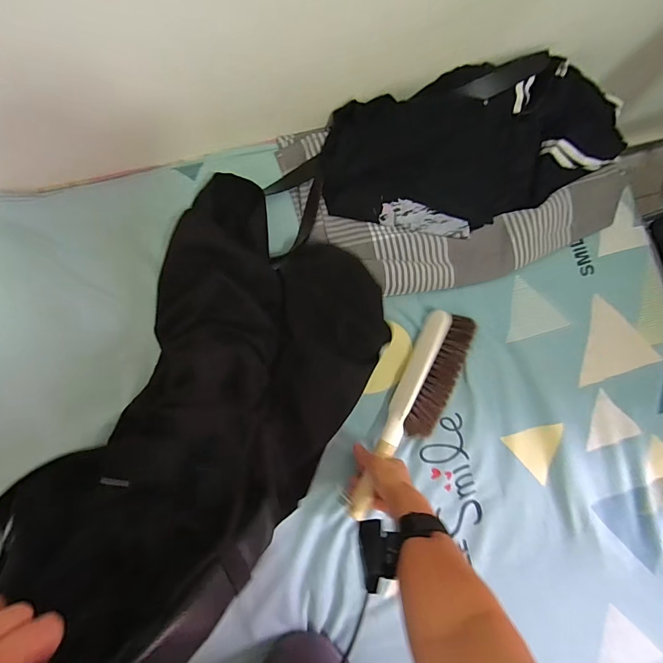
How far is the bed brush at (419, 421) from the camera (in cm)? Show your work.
Edges: (450, 313), (360, 520)
Actual span parallel to the image plane ≈ 35.1 cm
Span in pixels = sqrt((450 - 360)^2 + (520 - 313)^2) = 226 px
Focal length ≈ 400 px
Depth = focal length * actual span / span in pixels = 400 * 35.1 / 226 = 62.1 cm
